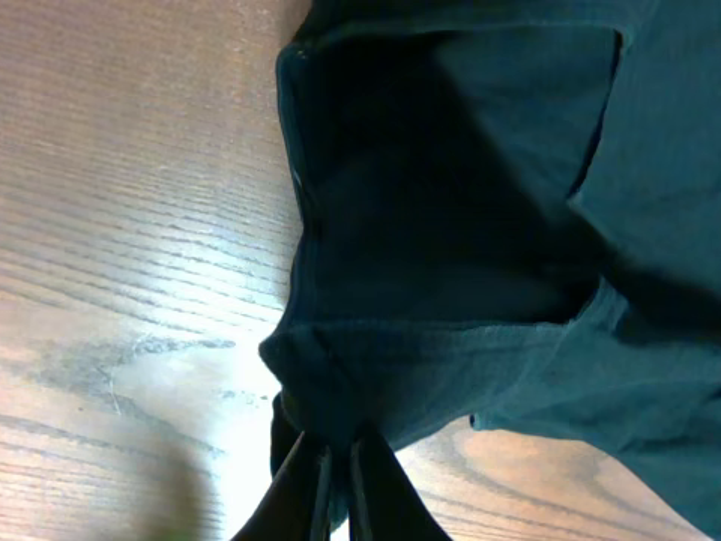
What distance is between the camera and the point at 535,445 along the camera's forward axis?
0.974 ft

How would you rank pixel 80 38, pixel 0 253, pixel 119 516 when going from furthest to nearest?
pixel 119 516 → pixel 0 253 → pixel 80 38

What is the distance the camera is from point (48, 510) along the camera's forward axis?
0.889 feet

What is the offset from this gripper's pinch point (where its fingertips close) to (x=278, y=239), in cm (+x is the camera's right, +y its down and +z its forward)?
(-3.5, -4.9, 14.8)

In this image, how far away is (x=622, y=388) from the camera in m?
0.279

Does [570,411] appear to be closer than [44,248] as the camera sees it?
No

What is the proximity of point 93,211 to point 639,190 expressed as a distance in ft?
0.897

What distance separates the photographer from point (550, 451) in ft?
0.981

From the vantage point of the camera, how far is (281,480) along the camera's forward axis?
2.68 inches

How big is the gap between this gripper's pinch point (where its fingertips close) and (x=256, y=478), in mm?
213

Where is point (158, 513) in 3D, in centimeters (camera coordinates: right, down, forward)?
(-12.0, 14.3, 28.0)

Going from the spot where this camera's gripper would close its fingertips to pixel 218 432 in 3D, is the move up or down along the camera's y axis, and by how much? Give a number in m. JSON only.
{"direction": "down", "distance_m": 0.057}

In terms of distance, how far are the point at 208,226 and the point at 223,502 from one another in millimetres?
166

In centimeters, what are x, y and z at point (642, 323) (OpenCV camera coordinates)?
(15.1, 2.9, 27.0)

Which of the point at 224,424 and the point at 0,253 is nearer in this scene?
the point at 0,253

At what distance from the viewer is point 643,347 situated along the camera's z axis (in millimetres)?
266

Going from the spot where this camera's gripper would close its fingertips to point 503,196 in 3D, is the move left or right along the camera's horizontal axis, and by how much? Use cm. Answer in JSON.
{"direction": "right", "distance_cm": 7.8}

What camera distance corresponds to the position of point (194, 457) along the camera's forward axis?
27.2 centimetres

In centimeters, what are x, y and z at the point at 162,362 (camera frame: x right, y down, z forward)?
(-10.5, 4.9, 25.4)

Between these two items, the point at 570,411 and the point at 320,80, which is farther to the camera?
the point at 570,411

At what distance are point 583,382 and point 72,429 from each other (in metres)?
0.280

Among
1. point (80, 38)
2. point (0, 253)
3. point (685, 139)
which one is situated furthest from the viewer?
point (685, 139)

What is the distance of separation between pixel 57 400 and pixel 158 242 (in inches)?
4.19

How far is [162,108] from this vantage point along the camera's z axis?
0.720 ft

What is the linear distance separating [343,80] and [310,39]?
23 millimetres

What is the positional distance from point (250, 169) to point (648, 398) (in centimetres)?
25.4

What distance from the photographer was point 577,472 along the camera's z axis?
1.004 ft
